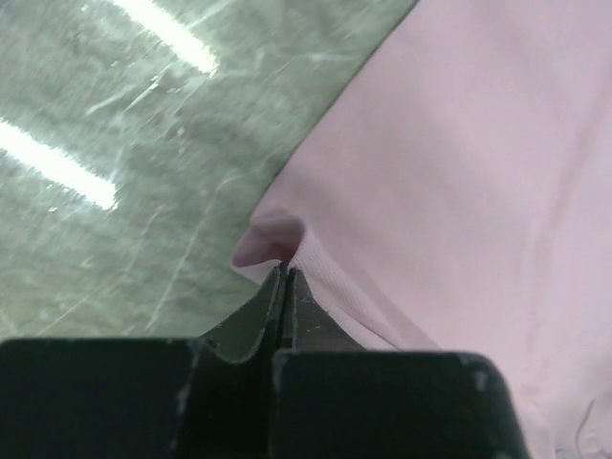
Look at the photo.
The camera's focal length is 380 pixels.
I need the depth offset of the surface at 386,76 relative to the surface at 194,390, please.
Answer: 6.4 in
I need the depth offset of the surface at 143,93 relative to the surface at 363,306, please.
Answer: -2.6 in
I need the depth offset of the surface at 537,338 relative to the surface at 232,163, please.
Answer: 4.6 in
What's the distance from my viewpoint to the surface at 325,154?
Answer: 7.9 in
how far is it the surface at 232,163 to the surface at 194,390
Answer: 6.4 in
